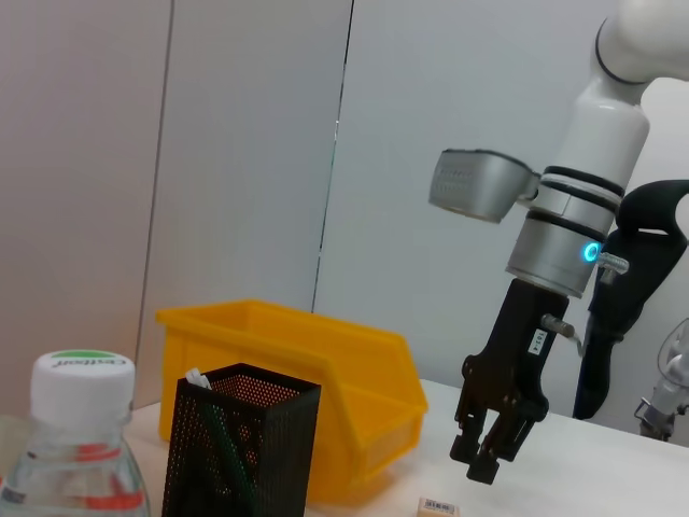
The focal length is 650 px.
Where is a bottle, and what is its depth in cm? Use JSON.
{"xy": [78, 469], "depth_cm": 21.5}
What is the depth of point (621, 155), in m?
0.496
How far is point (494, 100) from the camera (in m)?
0.919
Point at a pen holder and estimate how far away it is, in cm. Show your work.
Location: (242, 433)
Edge pixels: (172, 436), (312, 453)
Size in the image = √((312 − 172)² + (453 − 436)²) = 141 px
Actual size ≈ 9.7 cm
Distance from the camera = focal length × actual size / size in the image = 650 × 9.7 / 141 = 44.7 cm
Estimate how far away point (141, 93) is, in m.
0.605
